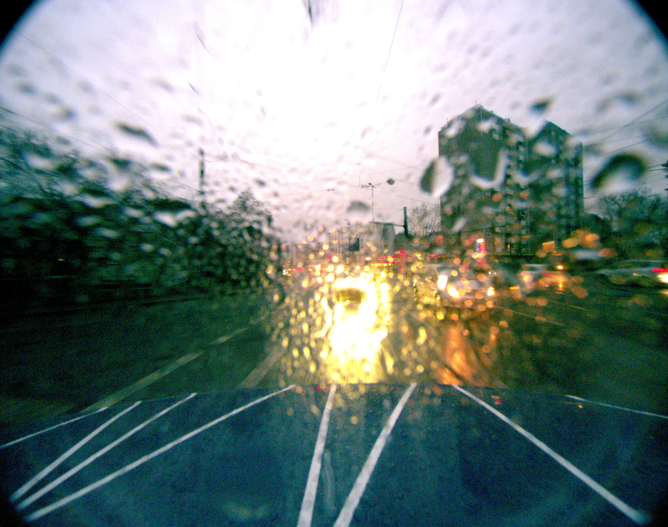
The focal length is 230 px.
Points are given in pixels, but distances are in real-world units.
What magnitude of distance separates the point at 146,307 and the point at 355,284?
10.6m

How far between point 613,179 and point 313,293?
24.8 meters

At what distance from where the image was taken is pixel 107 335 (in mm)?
6382

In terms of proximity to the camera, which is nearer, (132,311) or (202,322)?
(202,322)

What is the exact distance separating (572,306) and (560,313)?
2071 millimetres

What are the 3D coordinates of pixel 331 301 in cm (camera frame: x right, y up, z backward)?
(-20, -179, -1186)

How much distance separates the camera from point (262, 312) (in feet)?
29.9

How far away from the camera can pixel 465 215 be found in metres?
65.0

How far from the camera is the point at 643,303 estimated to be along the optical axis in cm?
911

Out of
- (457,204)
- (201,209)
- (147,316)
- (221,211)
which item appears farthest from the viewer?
(457,204)

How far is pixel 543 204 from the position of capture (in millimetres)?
69762

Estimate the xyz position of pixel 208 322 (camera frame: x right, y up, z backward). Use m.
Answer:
(-4.18, -1.84, -7.72)

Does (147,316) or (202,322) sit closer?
(202,322)

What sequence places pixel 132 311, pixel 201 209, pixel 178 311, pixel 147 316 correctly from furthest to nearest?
pixel 201 209 > pixel 132 311 > pixel 178 311 > pixel 147 316

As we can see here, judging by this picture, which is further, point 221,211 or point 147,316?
point 221,211

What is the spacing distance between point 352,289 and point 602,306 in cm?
993

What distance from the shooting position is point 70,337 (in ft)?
20.6

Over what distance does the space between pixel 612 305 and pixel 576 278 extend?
20.5 ft

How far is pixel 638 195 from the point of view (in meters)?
63.6

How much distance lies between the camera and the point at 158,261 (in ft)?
69.4

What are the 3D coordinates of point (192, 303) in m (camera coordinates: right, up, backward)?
(-7.73, -2.04, -12.71)

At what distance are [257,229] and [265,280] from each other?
5.17m

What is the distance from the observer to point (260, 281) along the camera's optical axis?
2206cm
